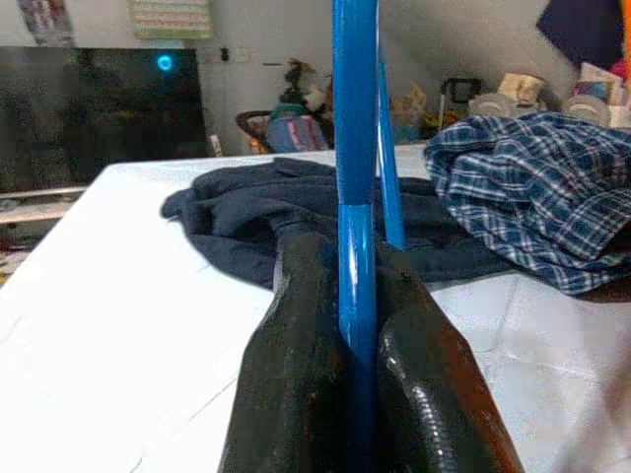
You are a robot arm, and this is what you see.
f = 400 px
1. How far away does the plaid cloth at (536, 187) sit from the point where this was shot? (in cm) Format: JSON
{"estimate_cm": 29.3}
2. How far does the camera sit from the surface at (546, 243)? (in cm) Format: JSON
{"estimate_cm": 29.1}
3. Which is closest to the camera between the surface at (529, 251) and the surface at (153, 432)? Format: JSON
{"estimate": "surface at (153, 432)"}
4. Find the real distance, not the image one, between the plaid cloth at (536, 187) and the surface at (114, 250). (in cm) Format: JSON
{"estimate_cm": 36.0}
5. Is the surface at (114, 250) more than 69 cm from where the picture was taken? Format: JSON
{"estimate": false}
6. Tell me the distance between the camera and the surface at (528, 375). (in cm) Format: JSON
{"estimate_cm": 21.1}
7. Camera distance of the surface at (180, 317)? (in cm) Format: JSON
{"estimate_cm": 26.5}
8. Checking: how far is the surface at (503, 125) from my camera right now? (in cm) Format: JSON
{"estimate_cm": 34.3}
